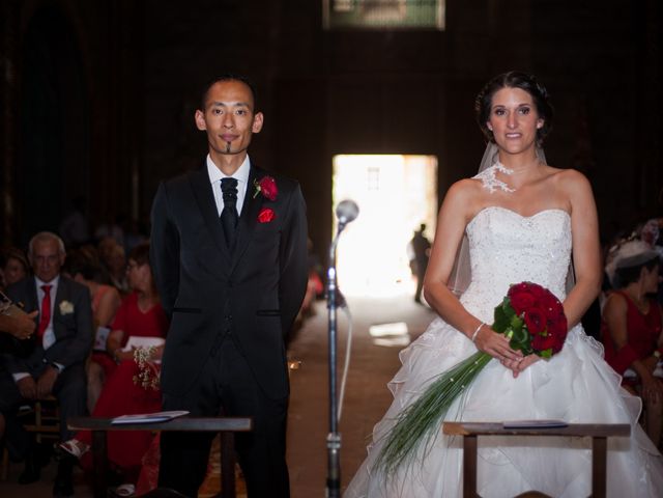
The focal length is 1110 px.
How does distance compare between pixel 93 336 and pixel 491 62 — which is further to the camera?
pixel 491 62

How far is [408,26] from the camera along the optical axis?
22.4m

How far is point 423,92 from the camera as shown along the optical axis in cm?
2192

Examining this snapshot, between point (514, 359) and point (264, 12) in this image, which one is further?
point (264, 12)

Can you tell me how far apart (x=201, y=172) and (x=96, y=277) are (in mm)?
4718

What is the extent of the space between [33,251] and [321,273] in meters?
15.0

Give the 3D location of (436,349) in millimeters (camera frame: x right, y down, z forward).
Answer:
(423, 402, 4473)

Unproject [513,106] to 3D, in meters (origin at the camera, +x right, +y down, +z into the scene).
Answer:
(0.70, -0.55, 4.26)

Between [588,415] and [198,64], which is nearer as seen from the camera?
[588,415]

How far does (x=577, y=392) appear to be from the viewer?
4207mm

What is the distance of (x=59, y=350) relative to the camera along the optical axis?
6.84m

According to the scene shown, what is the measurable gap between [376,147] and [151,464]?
16500 mm

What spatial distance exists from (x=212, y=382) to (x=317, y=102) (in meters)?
18.5

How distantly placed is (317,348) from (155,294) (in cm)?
694

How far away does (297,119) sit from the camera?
21875mm

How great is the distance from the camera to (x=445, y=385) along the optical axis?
4199 millimetres

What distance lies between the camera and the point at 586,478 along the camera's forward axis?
4078mm

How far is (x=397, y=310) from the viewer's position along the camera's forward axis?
19.5m

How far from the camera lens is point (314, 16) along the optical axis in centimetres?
2233

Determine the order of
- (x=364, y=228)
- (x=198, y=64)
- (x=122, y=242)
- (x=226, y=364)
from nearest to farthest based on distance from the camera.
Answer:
(x=226, y=364)
(x=122, y=242)
(x=198, y=64)
(x=364, y=228)

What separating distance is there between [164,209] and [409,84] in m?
18.4

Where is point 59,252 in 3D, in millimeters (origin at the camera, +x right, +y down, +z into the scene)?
(-1713, 23, 7008)

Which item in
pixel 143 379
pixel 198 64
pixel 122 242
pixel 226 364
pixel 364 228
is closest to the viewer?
pixel 226 364
